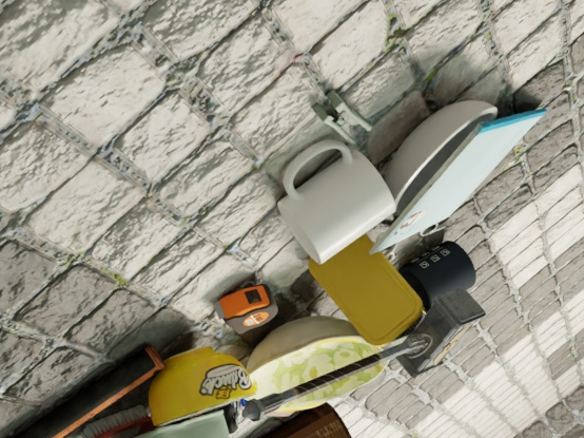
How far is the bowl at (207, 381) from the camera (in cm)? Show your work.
Edge pixels: (147, 402), (246, 371)
Physical size across the view ≈ 11.5 cm
Apparent size = √((246 - 147)² + (402 - 371)²) = 104 px
Focal length ≈ 970 px
Distance from the camera = focal length · physical size / apparent size = 970 · 11.5 / 104 = 107.3 cm
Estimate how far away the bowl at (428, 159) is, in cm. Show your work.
Edge pixels: (497, 108), (396, 210)
Physical size across the view ≈ 14.9 cm
Apparent size = √((497 - 396)² + (210 - 108)²) = 144 px
Distance from the camera = focal length · physical size / apparent size = 970 · 14.9 / 144 = 100.4 cm
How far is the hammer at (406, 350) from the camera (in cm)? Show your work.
Edge pixels: (253, 421), (476, 301)
Physical size across the view ≈ 24.9 cm
Apparent size = √((476 - 253)² + (421 - 301)²) = 253 px
Distance from the camera = focal length · physical size / apparent size = 970 · 24.9 / 253 = 95.5 cm
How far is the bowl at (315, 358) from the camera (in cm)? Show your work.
Edge pixels: (254, 393), (382, 348)
Physical size across the view ≈ 16.9 cm
Apparent size = √((382 - 254)² + (393 - 348)²) = 136 px
Distance from the camera = focal length · physical size / apparent size = 970 · 16.9 / 136 = 120.5 cm
